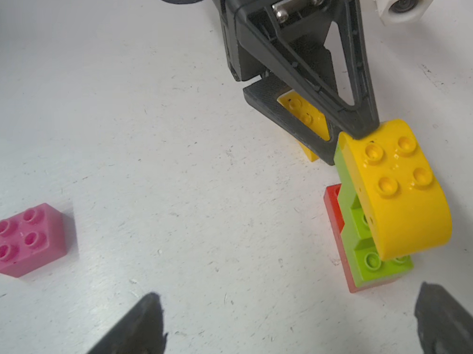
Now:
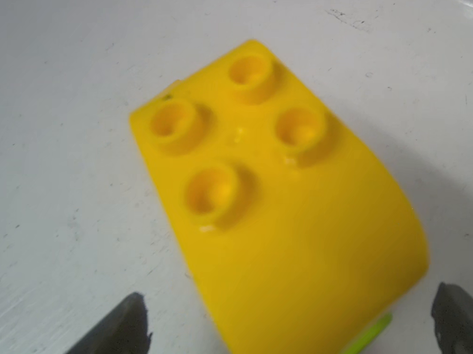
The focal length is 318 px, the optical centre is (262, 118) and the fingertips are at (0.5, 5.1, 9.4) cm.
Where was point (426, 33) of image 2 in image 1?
out of view
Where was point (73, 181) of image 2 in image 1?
[230, 127]
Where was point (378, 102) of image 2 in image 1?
[435, 148]
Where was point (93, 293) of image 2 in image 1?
[240, 198]
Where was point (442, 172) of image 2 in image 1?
[463, 209]
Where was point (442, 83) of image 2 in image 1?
out of view
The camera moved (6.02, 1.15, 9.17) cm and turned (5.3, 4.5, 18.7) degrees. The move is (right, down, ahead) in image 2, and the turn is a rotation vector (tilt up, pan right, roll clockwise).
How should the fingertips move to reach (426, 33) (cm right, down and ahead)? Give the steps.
Match in image 1: out of view, so can't triangulate
Estimated depth ≈ 20.7 cm
Right of the camera ≈ 10.7 cm
Down from the camera ≈ -5.2 cm
From the fingertips = (right, down, depth) - fingertips = (10.7, -5.2, 20.7) - (0.5, 5.1, 9.4) = (10.2, -10.3, 11.3) cm
Between the fingers? no
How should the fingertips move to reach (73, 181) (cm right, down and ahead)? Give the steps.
Match in image 1: (230, 127)
Lens distortion: small
With the camera's turn undone = (230, 127) rotated by (-5.3, -4.5, -18.7) degrees = (214, 170)
Parallax in x = 214 - 73 = 141 px
Pixels from centre = 214 - 262 = -48 px
Depth = (focal length × move right - pixels from centre × move ahead) / parallax = (318 × 6.02 - (-48) × 9.17) / 141 = (1914.36 - (-440.16)) / 141 = 2354.52 / 141 = 16.7 cm
Right of the camera ≈ -10.0 cm
Down from the camera ≈ 3.1 cm
From the fingertips = (right, down, depth) - fingertips = (-10.0, 3.1, 16.7) - (0.5, 5.1, 9.4) = (-10.5, -2.0, 7.3) cm
Between the fingers? no
